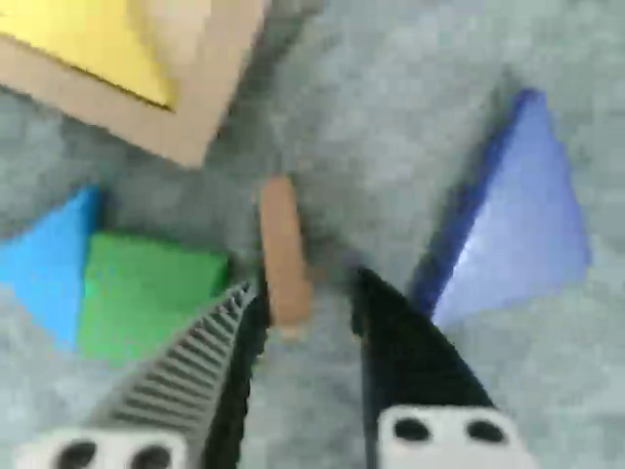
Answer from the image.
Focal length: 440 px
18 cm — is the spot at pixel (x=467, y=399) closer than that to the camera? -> yes
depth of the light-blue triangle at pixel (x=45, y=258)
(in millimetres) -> 98 mm
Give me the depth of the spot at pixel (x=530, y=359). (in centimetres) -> 11.4 cm
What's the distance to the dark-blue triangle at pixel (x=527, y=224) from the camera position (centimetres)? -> 9.2 cm
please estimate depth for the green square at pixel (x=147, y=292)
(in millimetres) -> 103 mm
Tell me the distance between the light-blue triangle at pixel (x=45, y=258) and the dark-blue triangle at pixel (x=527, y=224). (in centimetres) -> 10.3 cm
